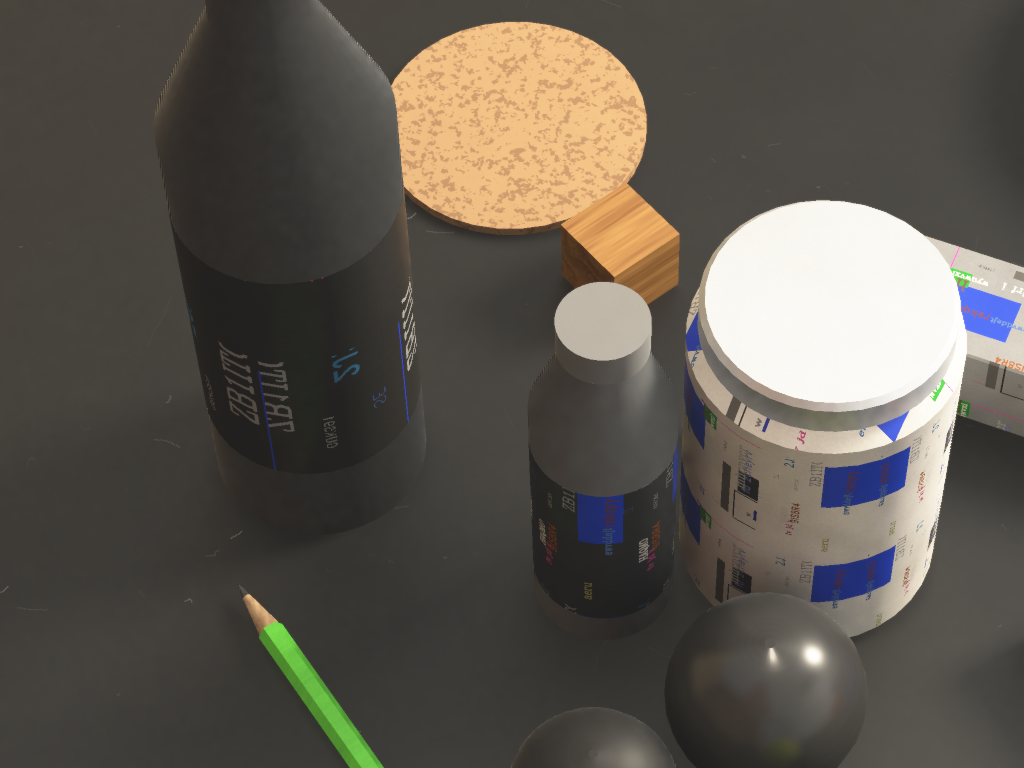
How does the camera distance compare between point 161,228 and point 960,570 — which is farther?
point 161,228

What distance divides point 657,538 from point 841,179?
21.5cm

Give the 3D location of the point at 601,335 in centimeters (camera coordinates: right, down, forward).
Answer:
(2.8, -1.5, 93.0)

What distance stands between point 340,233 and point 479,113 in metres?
0.249

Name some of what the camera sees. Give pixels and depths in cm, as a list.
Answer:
- cube [621, 245]: 110.5 cm
- coaster [516, 127]: 117.3 cm

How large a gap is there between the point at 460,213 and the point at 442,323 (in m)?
0.049

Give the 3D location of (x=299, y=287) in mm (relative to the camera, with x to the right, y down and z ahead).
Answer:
(-67, -30, 953)

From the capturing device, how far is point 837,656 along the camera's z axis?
97.4cm

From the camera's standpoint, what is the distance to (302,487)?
1.049 meters

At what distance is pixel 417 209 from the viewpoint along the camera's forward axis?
45.53 inches

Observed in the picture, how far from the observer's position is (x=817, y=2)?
3.972 ft

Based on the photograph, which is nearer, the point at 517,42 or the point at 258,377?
the point at 258,377

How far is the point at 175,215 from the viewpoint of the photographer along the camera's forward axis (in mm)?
953

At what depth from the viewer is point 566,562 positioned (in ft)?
3.317

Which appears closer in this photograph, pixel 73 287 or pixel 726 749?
pixel 726 749

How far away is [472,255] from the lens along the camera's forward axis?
114.3cm

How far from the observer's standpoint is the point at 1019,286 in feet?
3.547

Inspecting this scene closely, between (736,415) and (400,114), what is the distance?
0.925 feet
